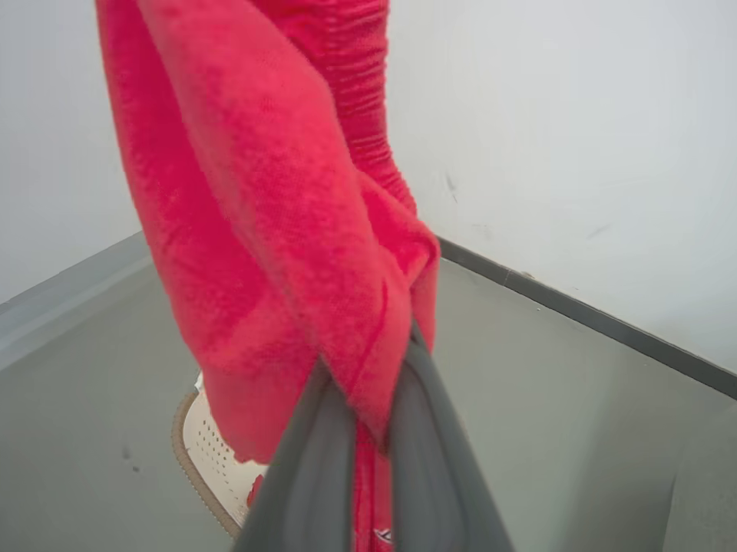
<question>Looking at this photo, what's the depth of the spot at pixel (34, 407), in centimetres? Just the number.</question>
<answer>60.3</answer>
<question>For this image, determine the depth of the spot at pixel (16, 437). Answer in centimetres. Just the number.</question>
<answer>56.5</answer>
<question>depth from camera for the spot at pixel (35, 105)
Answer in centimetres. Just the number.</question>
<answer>57.8</answer>
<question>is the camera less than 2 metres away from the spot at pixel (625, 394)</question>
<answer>Yes.</answer>
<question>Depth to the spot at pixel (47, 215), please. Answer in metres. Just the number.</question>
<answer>0.645</answer>
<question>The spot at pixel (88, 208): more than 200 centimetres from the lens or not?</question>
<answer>No.</answer>
